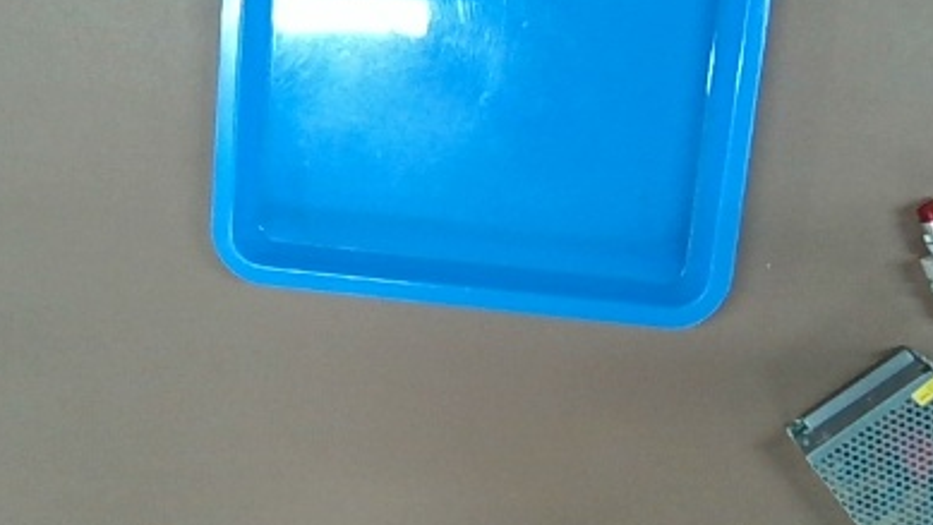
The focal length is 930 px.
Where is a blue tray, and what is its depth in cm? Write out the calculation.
Position in the image: (488, 80)
Edge pixels: (220, 65), (750, 118)
Size in pixels = sqrt((750 - 220)^2 + (118 - 65)^2) = 533 px
Real size ≈ 32.8 cm
Distance from the camera = focal length * real size / size in pixels = 930 * 32.8 / 533 = 57.2 cm
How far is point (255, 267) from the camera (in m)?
0.596
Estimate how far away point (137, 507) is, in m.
0.656
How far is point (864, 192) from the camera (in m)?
0.602
